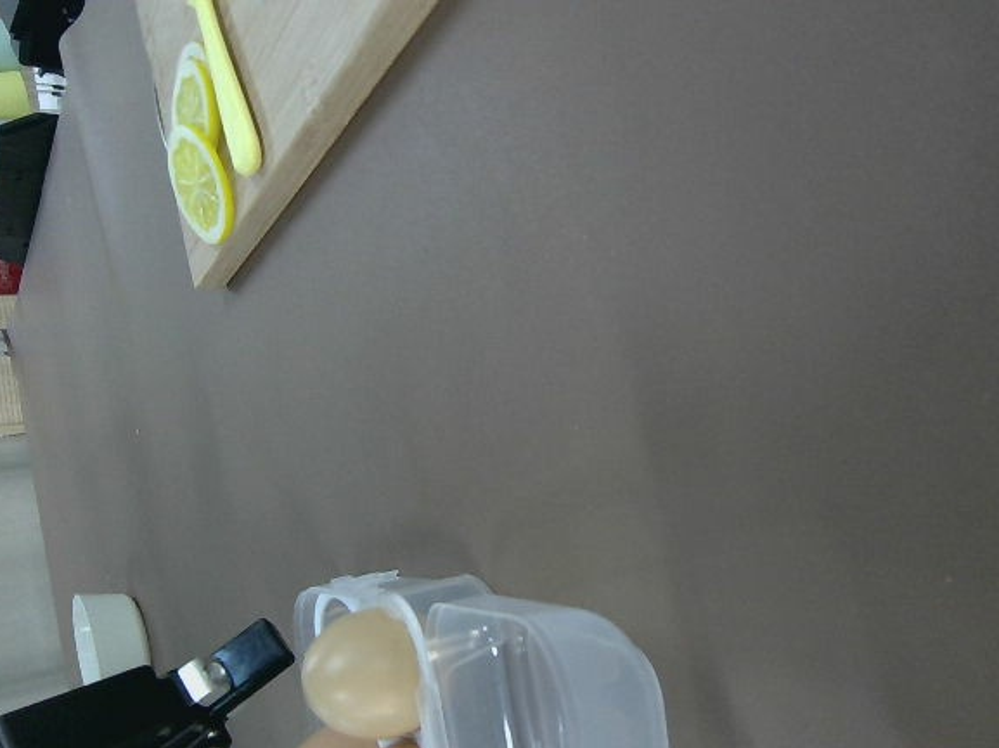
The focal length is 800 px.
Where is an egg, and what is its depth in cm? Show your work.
Pixel: (362, 662)
Edges: (360, 612), (360, 736)
Apparent span = 736 - 612 = 124 px
Actual span: about 3.7 cm
Distance from the camera = focal length * actual span / apparent span = 800 * 3.7 / 124 = 23.9 cm
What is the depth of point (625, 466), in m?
0.222
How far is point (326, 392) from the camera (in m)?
0.372
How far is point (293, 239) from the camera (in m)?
0.380
